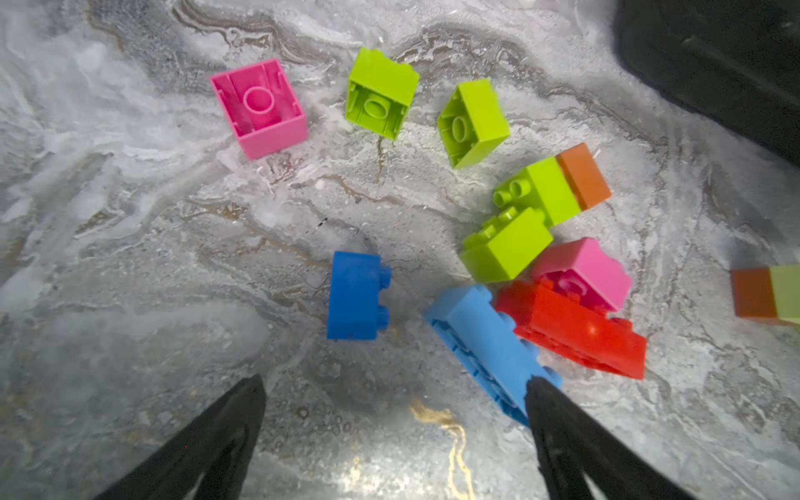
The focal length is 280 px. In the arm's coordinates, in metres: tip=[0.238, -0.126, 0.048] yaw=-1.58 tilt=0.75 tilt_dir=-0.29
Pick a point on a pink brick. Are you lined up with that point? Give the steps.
Pink brick: pixel (254, 91)
Spot straight below the gripper: (371, 370)
Gap right in the picture ≈ -0.061 m
Gap up in the picture ≈ 0.117 m
Picture right, in the arm's axes = (cos(yaw), sin(yaw)) = (cos(-1.58), sin(-1.58)) = (-0.009, -1.000)
Picture up, in the arm's axes = (-sin(yaw), cos(yaw)) = (1.000, -0.009)
Move = gap right × picture right + gap up × picture up = -0.061 × (-0.009, -1.000) + 0.117 × (1.000, -0.009) = (0.118, 0.060) m
Goal = tip + move = (0.238, -0.126) + (0.118, 0.060) = (0.356, -0.066) m
Length of the move = √(0.118² + 0.060²) = 0.132 m
Lined up (within 0.02 m)? 0.132 ≥ 0.02, so no
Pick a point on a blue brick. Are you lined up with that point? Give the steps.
Blue brick: pixel (356, 316)
Spot straight below the gripper: (371, 370)
Gap right in the picture ≈ -0.012 m
Gap up in the picture ≈ 0.024 m
Picture right, in the arm's axes = (cos(yaw), sin(yaw)) = (cos(-1.58), sin(-1.58)) = (-0.009, -1.000)
Picture up, in the arm's axes = (-sin(yaw), cos(yaw)) = (1.000, -0.009)
Move = gap right × picture right + gap up × picture up = -0.012 × (-0.009, -1.000) + 0.024 × (1.000, -0.009) = (0.024, 0.012) m
Goal = tip + move = (0.238, -0.126) + (0.024, 0.012) = (0.262, -0.114) m
Length of the move = √(0.024² + 0.012²) = 0.027 m
Lined up (within 0.02 m)? 0.027 ≥ 0.02, so no
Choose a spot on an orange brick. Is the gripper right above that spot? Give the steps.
Orange brick: pixel (581, 172)
Spot straight below the gripper: (371, 370)
Gap right in the picture ≈ 0.106 m
Gap up in the picture ≈ 0.093 m
Picture right, in the arm's axes = (cos(yaw), sin(yaw)) = (cos(-1.58), sin(-1.58)) = (-0.009, -1.000)
Picture up, in the arm's axes = (-sin(yaw), cos(yaw)) = (1.000, -0.009)
Move = gap right × picture right + gap up × picture up = 0.106 × (-0.009, -1.000) + 0.093 × (1.000, -0.009) = (0.092, -0.107) m
Goal = tip + move = (0.238, -0.126) + (0.092, -0.107) = (0.330, -0.233) m
Length of the move = √(0.092² + (-0.107)²) = 0.141 m
Lined up (within 0.02 m)? 0.141 ≥ 0.02, so no
